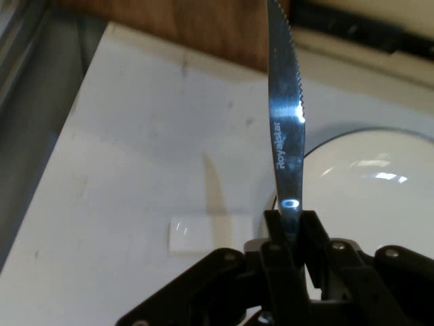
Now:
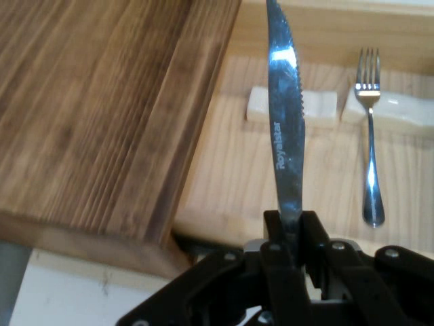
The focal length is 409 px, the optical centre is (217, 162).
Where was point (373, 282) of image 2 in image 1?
on the gripper
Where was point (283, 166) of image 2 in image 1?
moved
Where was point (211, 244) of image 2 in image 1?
[322, 10]
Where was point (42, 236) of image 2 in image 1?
out of view
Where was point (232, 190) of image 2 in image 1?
out of view
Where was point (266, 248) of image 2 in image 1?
on the gripper
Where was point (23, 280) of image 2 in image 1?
[98, 54]
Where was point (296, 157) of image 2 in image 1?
moved
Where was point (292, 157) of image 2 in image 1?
moved
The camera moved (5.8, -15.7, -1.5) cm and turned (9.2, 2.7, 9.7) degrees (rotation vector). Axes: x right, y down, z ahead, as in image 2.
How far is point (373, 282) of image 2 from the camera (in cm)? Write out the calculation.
Same point in image 1: it moves with the camera, so can't triangulate
Estimated depth ≈ 10.7 cm
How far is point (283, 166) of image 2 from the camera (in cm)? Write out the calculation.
Same point in image 1: it moved, so can't triangulate
Estimated depth ≈ 17.4 cm
